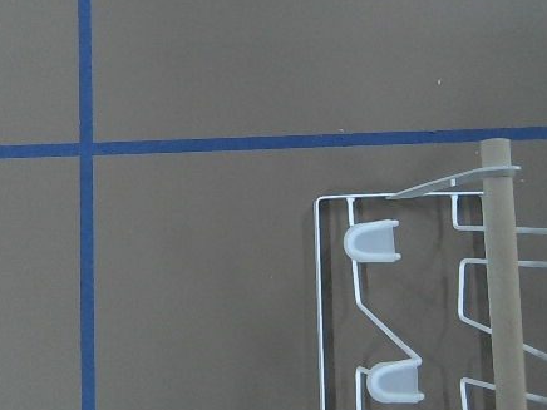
1. The spot at x=320, y=366 — depth, in inches? Number only.
17.5
2. How much distance separates the camera from the spot at x=388, y=381, in inches? Number only.
11.7
3. Guess how far the spot at x=80, y=28 is from the lens. In inches, please. Number only.
17.8
4. Measure the straight-line distance from the spot at x=80, y=28 to the spot at x=388, y=381. In inches, please. Number only.
13.7
5. Along the viewing direction, how far away is the spot at x=368, y=217, in inches? Number only.
17.9
6. What depth would a depth sensor at the camera report for the spot at x=58, y=275, in inches? Number only.
17.3
7. From the camera, how far is the spot at x=15, y=408, in inches? Number only.
17.0
8. Need depth of the spot at x=241, y=223 from the camera. In inches, please. Number only.
17.7
